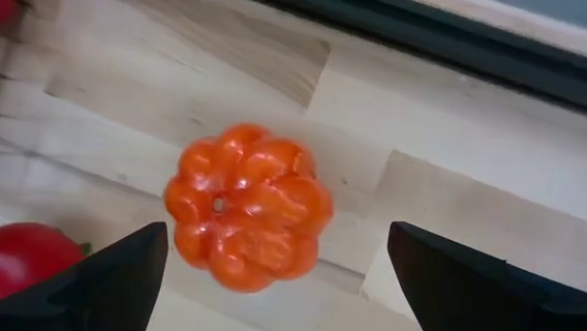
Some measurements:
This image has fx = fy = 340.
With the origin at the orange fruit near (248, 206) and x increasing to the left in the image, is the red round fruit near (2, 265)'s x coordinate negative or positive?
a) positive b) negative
a

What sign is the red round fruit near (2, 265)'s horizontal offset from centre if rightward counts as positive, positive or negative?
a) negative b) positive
a

